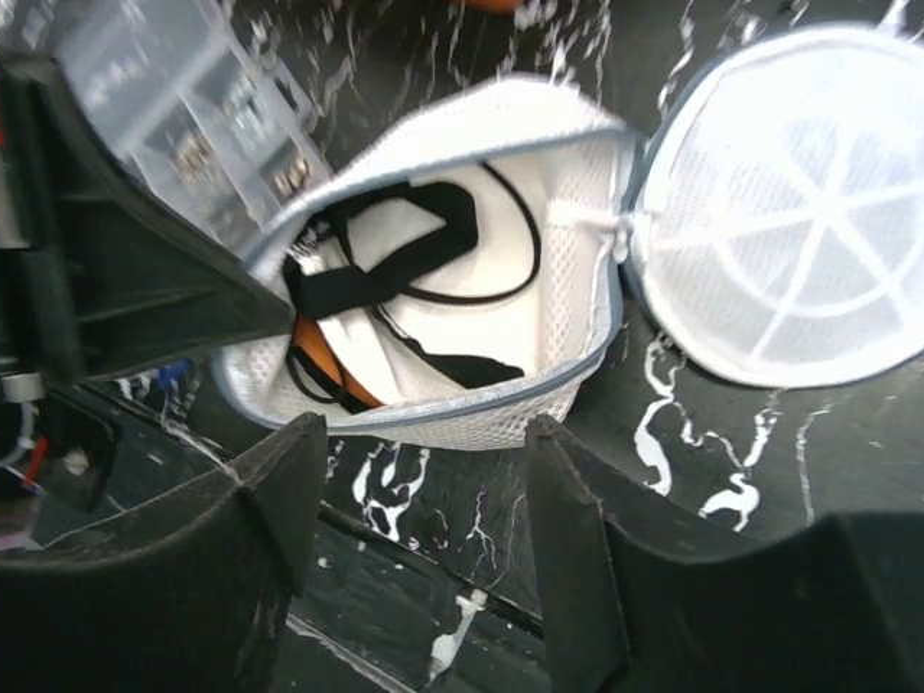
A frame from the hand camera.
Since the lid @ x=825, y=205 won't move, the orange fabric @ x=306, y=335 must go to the right in the image to meet it.
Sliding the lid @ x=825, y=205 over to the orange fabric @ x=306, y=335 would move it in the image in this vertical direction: down.
